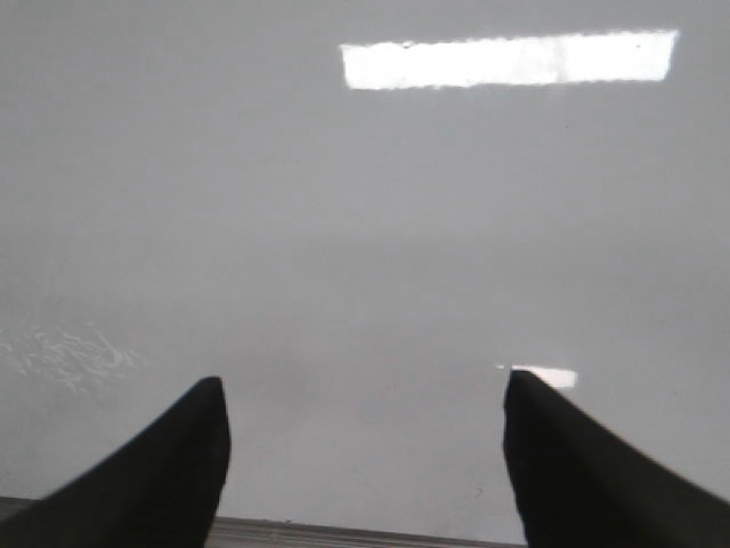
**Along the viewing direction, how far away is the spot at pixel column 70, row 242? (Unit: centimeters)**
34.2 cm

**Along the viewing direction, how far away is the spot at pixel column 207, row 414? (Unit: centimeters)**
9.8 cm

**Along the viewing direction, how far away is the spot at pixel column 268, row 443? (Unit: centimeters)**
31.7 cm

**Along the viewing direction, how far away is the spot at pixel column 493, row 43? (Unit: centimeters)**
31.5 cm

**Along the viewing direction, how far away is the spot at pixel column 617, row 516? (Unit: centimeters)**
7.0 cm

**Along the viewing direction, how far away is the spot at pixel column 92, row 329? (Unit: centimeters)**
33.6 cm

